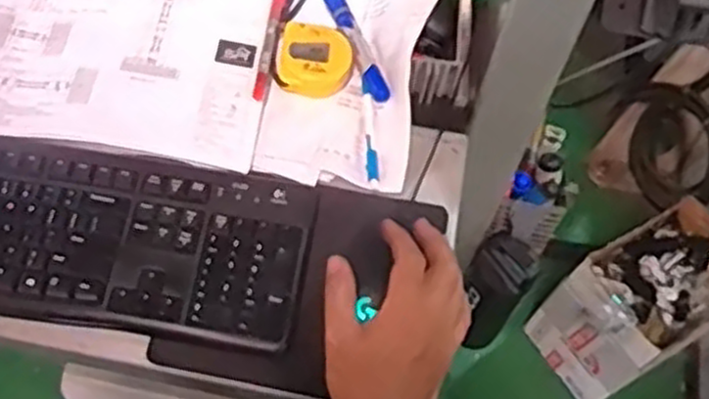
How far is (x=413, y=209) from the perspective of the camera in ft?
2.209

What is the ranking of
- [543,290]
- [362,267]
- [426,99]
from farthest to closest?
[543,290] → [426,99] → [362,267]

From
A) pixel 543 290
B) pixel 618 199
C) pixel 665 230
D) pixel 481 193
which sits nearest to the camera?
pixel 481 193

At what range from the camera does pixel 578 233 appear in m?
2.007

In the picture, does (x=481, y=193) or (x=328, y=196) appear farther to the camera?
(x=481, y=193)

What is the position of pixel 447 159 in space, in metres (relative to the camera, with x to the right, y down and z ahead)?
(0.081, -0.036, 0.710)

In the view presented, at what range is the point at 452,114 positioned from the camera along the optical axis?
759mm

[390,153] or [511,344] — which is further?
[511,344]

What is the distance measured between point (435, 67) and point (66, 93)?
1.091 ft

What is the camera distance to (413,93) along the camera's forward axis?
0.734 m

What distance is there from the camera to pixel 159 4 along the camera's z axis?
738 millimetres

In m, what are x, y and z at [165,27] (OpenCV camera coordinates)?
(-0.179, -0.163, 0.725)

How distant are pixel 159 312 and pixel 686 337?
44.75 inches

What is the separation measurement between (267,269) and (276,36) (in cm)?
23.1

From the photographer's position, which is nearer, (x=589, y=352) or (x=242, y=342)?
(x=242, y=342)

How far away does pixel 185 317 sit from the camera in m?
0.615

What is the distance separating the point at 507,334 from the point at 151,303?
129.1cm

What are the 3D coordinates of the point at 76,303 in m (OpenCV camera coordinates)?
(-0.226, 0.085, 0.622)

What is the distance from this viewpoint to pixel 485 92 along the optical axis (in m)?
0.722

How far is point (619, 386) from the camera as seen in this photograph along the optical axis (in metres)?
1.595

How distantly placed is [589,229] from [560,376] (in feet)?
1.421

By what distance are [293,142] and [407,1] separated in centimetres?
17.8

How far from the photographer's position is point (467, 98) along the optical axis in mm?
737
